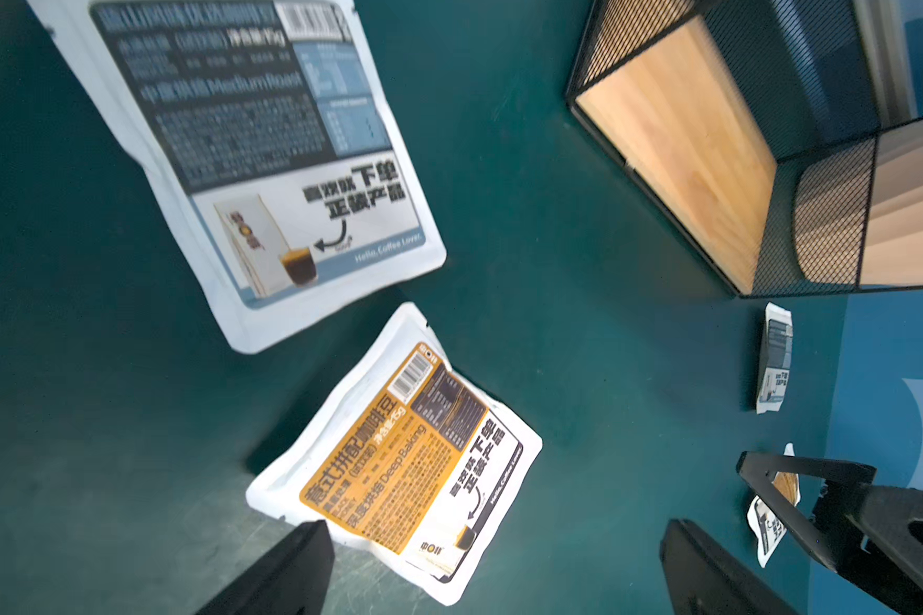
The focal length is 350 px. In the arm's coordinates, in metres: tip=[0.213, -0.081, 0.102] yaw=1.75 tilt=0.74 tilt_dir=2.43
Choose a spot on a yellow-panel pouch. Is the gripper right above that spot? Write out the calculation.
Yellow-panel pouch: at (402, 453)
Going straight down, the gripper lands at: (395, 432)
Gap right in the picture: about 0.003 m
Gap up in the picture: about -0.011 m
Picture right, in the arm's axes = (cos(yaw), sin(yaw)) = (cos(1.75), sin(1.75)) = (-0.178, 0.984)
Picture up, in the arm's axes = (-sin(yaw), cos(yaw)) = (-0.984, -0.178)
Move = gap right * picture right + gap up * picture up = 0.003 * (-0.178, 0.984) + (-0.011) * (-0.984, -0.178) = (0.010, 0.005) m
Target = tip + move = (0.213, -0.081) + (0.010, 0.005) = (0.223, -0.076) m
Length of the move = sqrt(0.010^2 + 0.005^2) = 0.011 m
Lined up (within 0.02 m)? 0.011 < 0.02, so yes
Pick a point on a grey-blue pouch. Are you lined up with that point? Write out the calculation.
Grey-blue pouch: at (255, 149)
Going straight down, the gripper lands at: (395, 432)
Gap right in the picture: about -0.051 m
Gap up in the picture: about 0.108 m
Picture right, in the arm's axes = (cos(yaw), sin(yaw)) = (cos(1.75), sin(1.75)) = (-0.178, 0.984)
Picture up, in the arm's axes = (-sin(yaw), cos(yaw)) = (-0.984, -0.178)
Move = gap right * picture right + gap up * picture up = -0.051 * (-0.178, 0.984) + 0.108 * (-0.984, -0.178) = (-0.097, -0.069) m
Target = tip + move = (0.213, -0.081) + (-0.097, -0.069) = (0.116, -0.150) m
Length of the move = sqrt((-0.097)^2 + (-0.069)^2) = 0.119 m
Lined up (within 0.02 m)? 0.119 >= 0.02, so no
